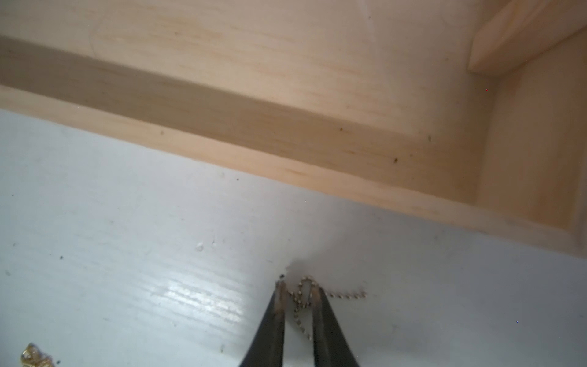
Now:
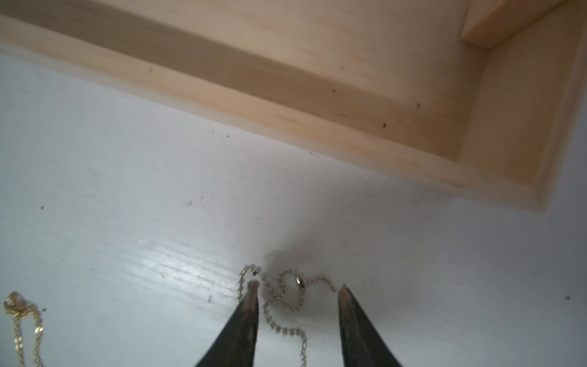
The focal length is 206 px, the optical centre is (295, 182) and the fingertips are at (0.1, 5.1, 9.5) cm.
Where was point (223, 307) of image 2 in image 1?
[235, 357]
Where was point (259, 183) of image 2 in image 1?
[269, 225]
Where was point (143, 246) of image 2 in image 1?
[155, 293]
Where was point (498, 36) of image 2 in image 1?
[510, 63]
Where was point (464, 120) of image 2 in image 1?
[480, 151]
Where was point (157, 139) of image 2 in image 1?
[168, 184]
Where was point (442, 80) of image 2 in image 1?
[453, 112]
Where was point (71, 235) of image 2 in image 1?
[86, 284]
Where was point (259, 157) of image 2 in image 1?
[268, 198]
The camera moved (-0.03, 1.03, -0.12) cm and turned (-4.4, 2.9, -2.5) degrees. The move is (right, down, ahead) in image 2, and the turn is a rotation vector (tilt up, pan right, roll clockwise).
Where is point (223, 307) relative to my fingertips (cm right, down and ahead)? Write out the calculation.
Match in image 1: (235, 357)
Lens distortion: small
Corrected for the turn = (235, 357) rotated by (4.4, -2.9, 2.5) degrees = (220, 331)
Disparity in y = 331 - 307 = 24 px
Pixels from centre = 331 - 182 = 149 px
Depth = (focal length * move down - pixels from centre * move ahead) / disparity = (206 * 1.03 - 149 * (-0.12)) / 24 = (212.18 - (-17.88)) / 24 = 230.06 / 24 = 9.6 cm
Right of the camera: about -3.3 cm
Down from the camera: about 5.4 cm
Offset = (right, down, depth) - fingertips = (-3.3, 5.4, 9.6) - (0.1, 5.1, 9.5) = (-3.4, 0.3, 0.1) cm
Is that point where the fingertips would close? maybe
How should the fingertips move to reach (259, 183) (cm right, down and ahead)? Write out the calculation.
Match in image 1: (269, 225)
Lens distortion: small, but non-square pixels can throw off triangulation
Depth by eye: about 10.0 cm
Right of the camera = (x - centre x) * depth / focal length = (259 - 295) * 10.0 / 206 = -1.7 cm
Down from the camera = (y - centre y) * depth / focal length = (183 - 182) * 10.0 / 206 = 0.0 cm
Offset = (right, down, depth) - fingertips = (-1.7, 0.0, 10.0) - (0.1, 5.1, 9.5) = (-1.8, -5.1, 0.5) cm
Is that point where the fingertips would close? no
